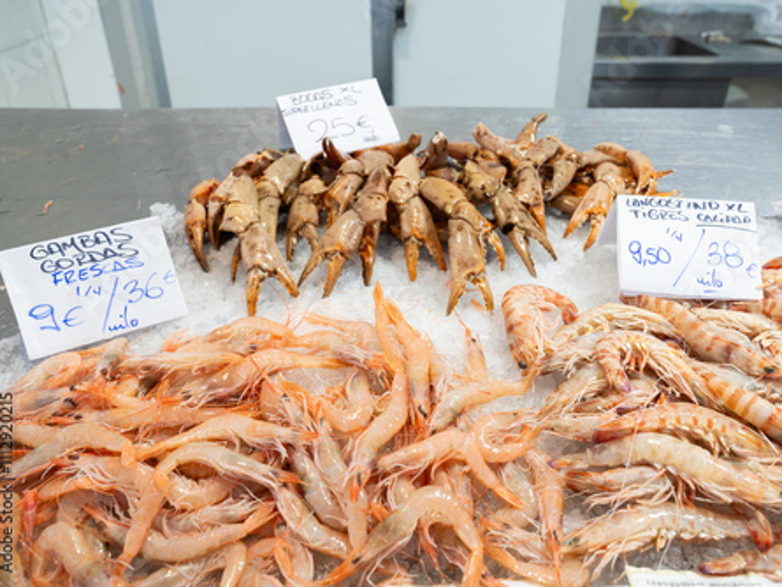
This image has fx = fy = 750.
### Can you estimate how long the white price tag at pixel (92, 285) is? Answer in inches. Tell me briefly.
Taking its longest dimension, the white price tag at pixel (92, 285) measures about 5.3 inches.

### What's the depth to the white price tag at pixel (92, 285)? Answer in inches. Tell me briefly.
Along the camera's viewing axis, the white price tag at pixel (92, 285) is 24.0 inches out.

